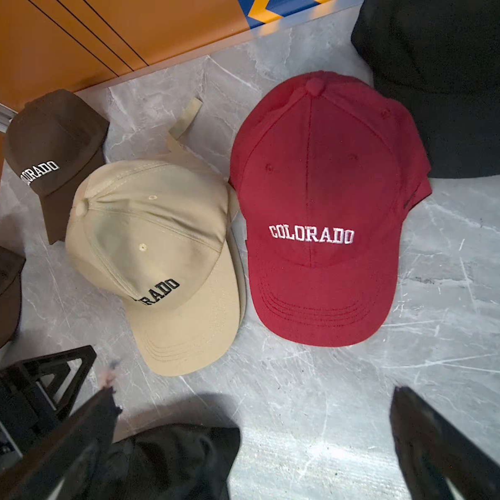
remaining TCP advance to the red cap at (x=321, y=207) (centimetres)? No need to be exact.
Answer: 16 cm.
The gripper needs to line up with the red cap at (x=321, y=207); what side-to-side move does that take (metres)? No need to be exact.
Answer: 0.06 m to the right, roughly.
